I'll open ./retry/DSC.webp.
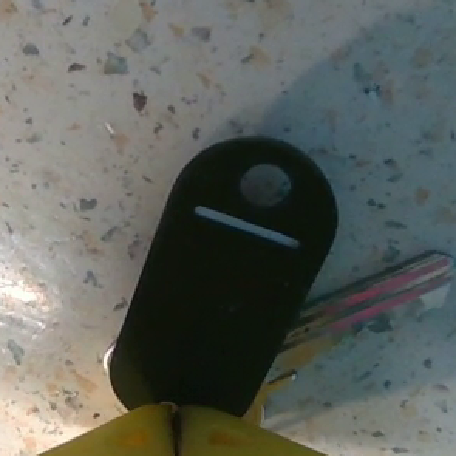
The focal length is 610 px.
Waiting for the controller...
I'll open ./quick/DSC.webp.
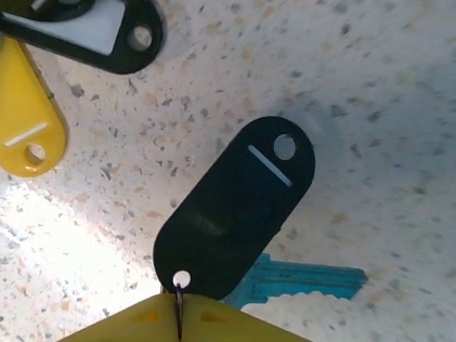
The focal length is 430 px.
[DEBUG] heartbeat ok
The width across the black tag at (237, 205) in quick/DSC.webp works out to 0.9 inches.
